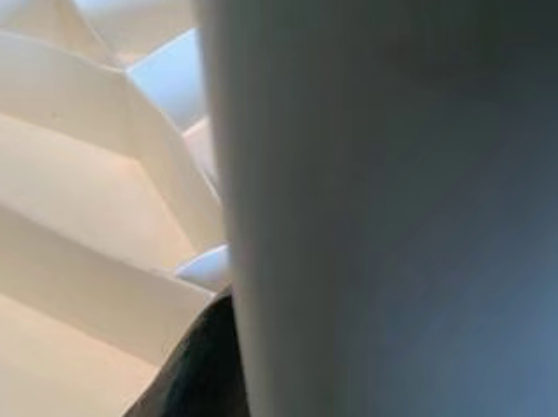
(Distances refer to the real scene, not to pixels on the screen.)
* **point (534, 76) ↔ point (202, 323) distance:** 1.8 inches
* **true distance point (397, 39) to point (551, 20):** 0.4 inches
* **farther from viewpoint point (397, 39) vs point (202, 323):** Point (202, 323)
* **point (404, 86) depth:** 1.8 inches
* **spatial distance point (330, 237) to point (404, 86):** 0.5 inches
